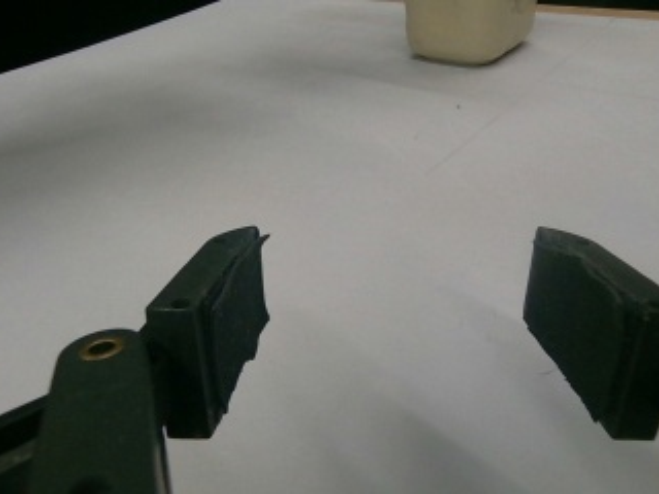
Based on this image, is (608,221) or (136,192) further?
(136,192)

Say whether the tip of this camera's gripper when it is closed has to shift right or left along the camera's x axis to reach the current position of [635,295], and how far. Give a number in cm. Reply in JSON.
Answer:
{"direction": "right", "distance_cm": 3.3}

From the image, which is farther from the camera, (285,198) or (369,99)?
(369,99)

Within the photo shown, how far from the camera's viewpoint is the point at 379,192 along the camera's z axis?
0.220m

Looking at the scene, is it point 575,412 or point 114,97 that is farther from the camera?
point 114,97

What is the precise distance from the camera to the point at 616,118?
238 mm

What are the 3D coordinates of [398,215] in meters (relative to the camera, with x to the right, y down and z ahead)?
(0.032, -0.015, 0.205)

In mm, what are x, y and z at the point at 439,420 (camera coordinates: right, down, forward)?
(32, 51, 128)

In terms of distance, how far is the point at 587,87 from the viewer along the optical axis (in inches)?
10.71

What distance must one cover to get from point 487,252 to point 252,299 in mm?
116

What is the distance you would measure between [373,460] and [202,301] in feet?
0.260

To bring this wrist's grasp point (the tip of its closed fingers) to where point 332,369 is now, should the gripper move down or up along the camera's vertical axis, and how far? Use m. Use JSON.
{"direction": "down", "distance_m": 0.034}

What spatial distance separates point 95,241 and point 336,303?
0.133 m

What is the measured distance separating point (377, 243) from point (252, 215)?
0.068m

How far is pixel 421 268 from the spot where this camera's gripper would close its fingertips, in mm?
67

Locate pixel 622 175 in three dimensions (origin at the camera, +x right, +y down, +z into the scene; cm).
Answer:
(13.7, -3.3, 19.9)

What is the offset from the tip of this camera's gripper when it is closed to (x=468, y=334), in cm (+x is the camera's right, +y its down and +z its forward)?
(3.1, 2.3, 3.7)

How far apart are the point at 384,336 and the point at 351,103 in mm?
200

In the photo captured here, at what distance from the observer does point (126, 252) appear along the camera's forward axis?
0.216 m

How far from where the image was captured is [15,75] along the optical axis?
0.480 meters

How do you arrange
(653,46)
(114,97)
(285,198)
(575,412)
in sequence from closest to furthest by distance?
(575,412) < (285,198) < (653,46) < (114,97)

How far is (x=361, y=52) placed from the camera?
1.262 ft

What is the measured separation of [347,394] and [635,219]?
0.456 feet

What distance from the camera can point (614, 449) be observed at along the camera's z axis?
0.372 feet

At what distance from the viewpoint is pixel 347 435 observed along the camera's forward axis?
0.130m

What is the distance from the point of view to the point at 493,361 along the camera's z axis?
14.0cm

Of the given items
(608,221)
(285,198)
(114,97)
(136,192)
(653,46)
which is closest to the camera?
(608,221)
